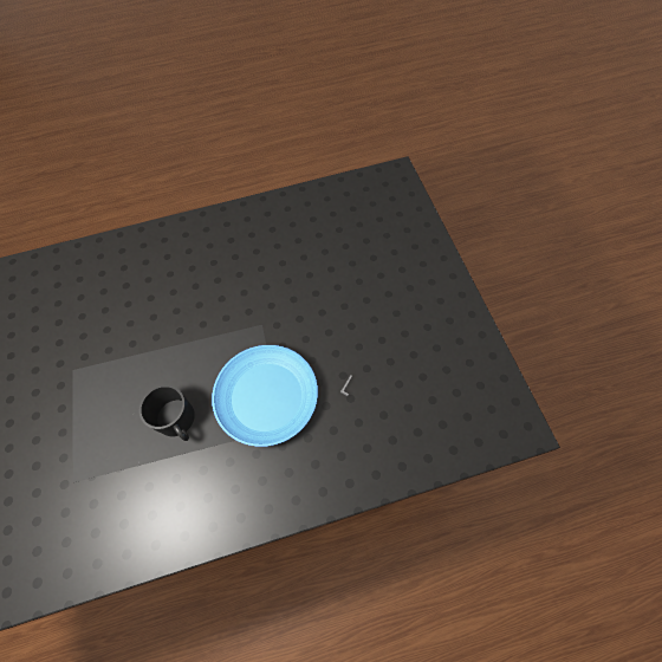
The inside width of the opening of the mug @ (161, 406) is 3.1 inches.
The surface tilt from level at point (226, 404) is 30 degrees.
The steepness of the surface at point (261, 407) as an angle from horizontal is 0 degrees.
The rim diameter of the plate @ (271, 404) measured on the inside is 8.2 inches.
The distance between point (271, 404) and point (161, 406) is 8.9 inches.
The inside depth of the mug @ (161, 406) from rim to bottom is 2.9 inches.
